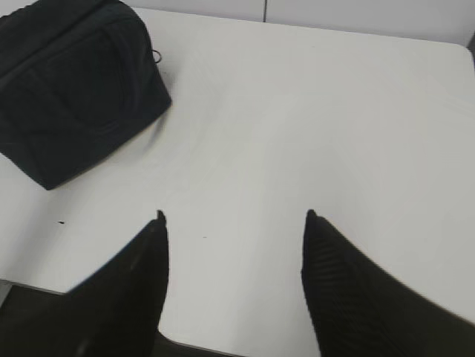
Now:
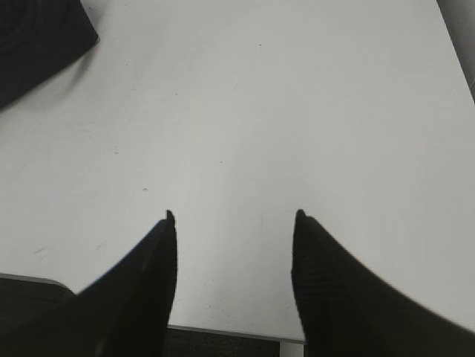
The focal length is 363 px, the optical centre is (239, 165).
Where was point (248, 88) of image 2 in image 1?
[292, 151]
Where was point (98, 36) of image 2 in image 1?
[171, 100]
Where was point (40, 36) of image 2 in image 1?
[131, 110]
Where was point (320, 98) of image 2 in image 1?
[356, 163]
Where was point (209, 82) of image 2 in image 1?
[260, 144]
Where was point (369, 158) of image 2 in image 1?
[395, 222]
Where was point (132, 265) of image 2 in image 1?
on the gripper
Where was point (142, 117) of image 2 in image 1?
[204, 174]
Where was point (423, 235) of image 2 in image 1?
[437, 297]
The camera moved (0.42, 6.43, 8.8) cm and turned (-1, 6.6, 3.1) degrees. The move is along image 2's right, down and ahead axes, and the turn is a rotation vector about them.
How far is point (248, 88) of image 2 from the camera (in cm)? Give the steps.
Match in image 1: (292, 151)
Lens distortion: small
With the camera's turn undone = (292, 151) rotated by (1, -6.6, -3.1) degrees = (249, 143)
Shift in y = 143 - 88 = 55 px
Pixels from centre = 143 - 165 = -22 px
Depth = (focal length * move down - pixels from centre * move ahead) / shift = (363 * 6.43 - (-22) * 8.8) / 55 = (2334.09 - (-193.6)) / 55 = 2527.69 / 55 = 46.0 cm
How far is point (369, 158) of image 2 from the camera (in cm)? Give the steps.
Match in image 1: (395, 222)
Lens distortion: small
With the camera's turn undone = (395, 222) rotated by (1, -6.6, -3.1) degrees = (350, 206)
Shift in y = 206 - 158 = 48 px
Pixels from centre = 206 - 165 = 41 px
Depth = (focal length * move down - pixels from centre * move ahead) / shift = (363 * 6.43 - 41 * 8.8) / 48 = (2334.09 - 360.8) / 48 = 1973.29 / 48 = 41.1 cm
